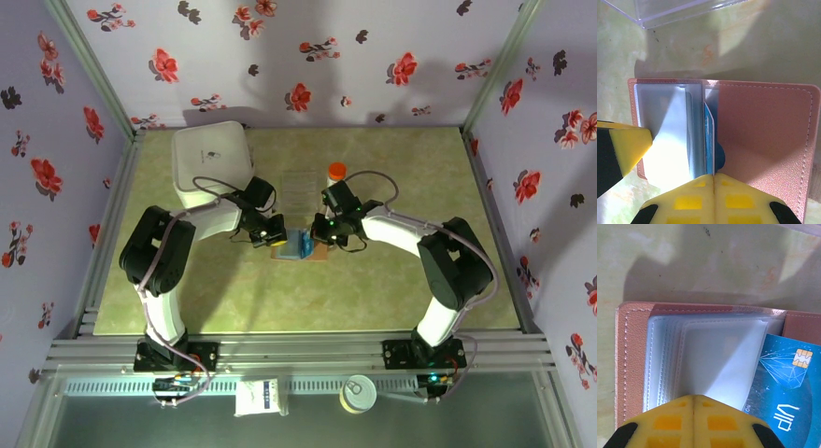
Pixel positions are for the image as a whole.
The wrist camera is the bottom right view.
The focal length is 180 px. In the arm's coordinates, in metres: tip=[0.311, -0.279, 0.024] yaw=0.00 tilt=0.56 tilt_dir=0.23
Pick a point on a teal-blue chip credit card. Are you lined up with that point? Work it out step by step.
Teal-blue chip credit card: pixel (790, 382)
Going straight down, the gripper lands at: (693, 393)
Offset right in the picture ≈ 0.056 m
Offset up in the picture ≈ -0.003 m
Picture right, in the arm's axes = (cos(yaw), sin(yaw)) = (cos(0.00), sin(0.00)) = (1.000, 0.000)
Picture up, in the arm's axes = (-sin(yaw), cos(yaw)) = (0.000, 1.000)
Move = offset right × picture right + offset up × picture up = 0.056 × (1.000, 0.000) + (-0.003) × (0.000, 1.000) = (0.056, -0.003) m
New position = tip + move = (0.311, -0.279) + (0.056, -0.003) = (0.367, -0.282) m
Length of the move = √(0.056² + (-0.003)²) = 0.056 m
Lined up (within 0.02 m)? 0.056 ≥ 0.02, so no
